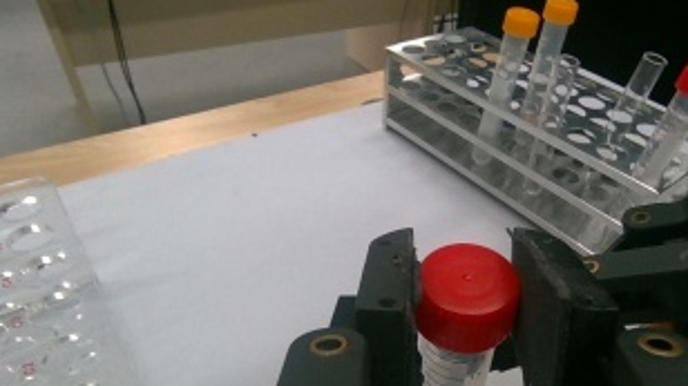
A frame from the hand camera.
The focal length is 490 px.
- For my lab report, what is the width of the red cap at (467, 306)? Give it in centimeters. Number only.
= 1.7
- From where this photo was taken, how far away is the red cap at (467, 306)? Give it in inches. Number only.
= 3.1
